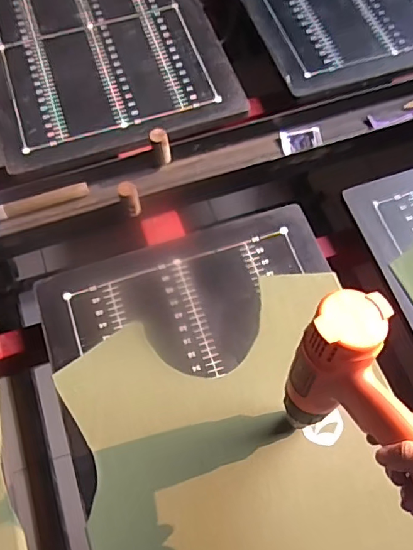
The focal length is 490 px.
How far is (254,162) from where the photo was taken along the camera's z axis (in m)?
0.80

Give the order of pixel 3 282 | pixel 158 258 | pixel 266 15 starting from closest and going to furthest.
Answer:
pixel 158 258
pixel 266 15
pixel 3 282

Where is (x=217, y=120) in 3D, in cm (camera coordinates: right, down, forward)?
(1.9, -23.4, 83.1)

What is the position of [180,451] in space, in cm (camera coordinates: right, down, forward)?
(-3.2, 21.5, 57.1)

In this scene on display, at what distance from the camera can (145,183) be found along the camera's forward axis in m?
0.78

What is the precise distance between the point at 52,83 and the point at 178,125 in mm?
229

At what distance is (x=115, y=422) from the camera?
23.41 inches

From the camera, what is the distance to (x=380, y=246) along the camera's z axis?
0.70m

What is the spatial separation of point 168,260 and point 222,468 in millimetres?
303

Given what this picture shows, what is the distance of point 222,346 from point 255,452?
145 millimetres

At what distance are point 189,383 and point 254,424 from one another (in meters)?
0.10

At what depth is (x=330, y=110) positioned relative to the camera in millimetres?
824

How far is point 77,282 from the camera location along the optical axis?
70.5cm

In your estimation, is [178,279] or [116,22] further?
[116,22]

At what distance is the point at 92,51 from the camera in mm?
926

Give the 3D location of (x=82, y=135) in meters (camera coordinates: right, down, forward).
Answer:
(-0.195, -0.213, 0.842)

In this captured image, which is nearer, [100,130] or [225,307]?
[225,307]

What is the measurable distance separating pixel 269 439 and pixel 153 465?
14.4cm

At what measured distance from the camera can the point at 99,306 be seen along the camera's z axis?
68.6 centimetres

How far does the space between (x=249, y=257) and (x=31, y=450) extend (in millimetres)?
1001

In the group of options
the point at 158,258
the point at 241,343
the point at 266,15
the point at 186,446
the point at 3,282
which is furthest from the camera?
the point at 3,282

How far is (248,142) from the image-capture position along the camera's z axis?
0.80 meters

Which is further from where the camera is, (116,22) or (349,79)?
(116,22)
